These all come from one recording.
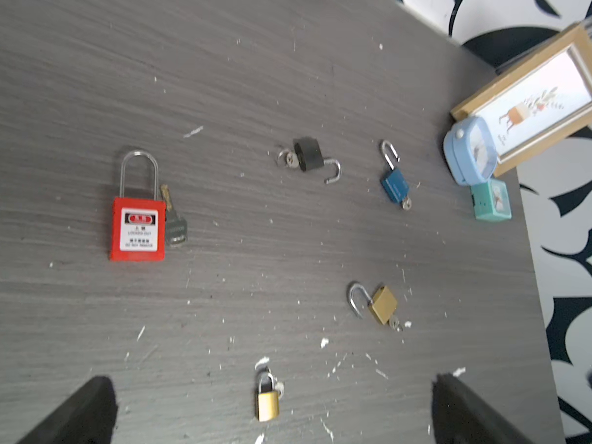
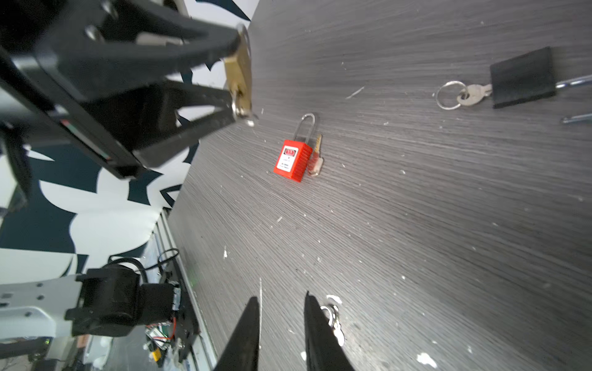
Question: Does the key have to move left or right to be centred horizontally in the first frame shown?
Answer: right

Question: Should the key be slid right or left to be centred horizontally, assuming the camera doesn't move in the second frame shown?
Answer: left

